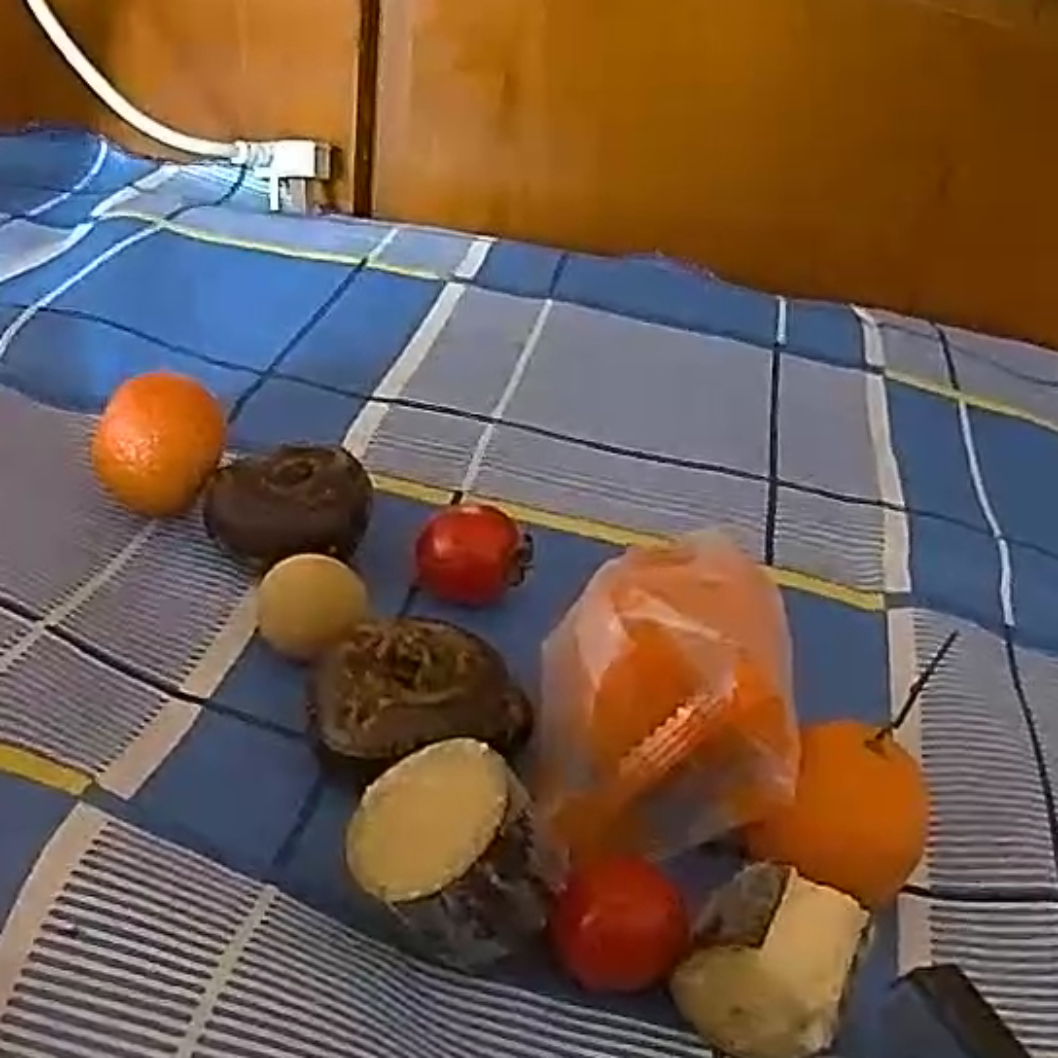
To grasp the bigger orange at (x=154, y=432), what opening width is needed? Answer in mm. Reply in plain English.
36 millimetres
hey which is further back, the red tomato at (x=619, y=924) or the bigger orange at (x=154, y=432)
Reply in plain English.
The farther one is the bigger orange.
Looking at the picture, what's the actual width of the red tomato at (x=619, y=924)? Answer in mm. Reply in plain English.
About 26 millimetres across.
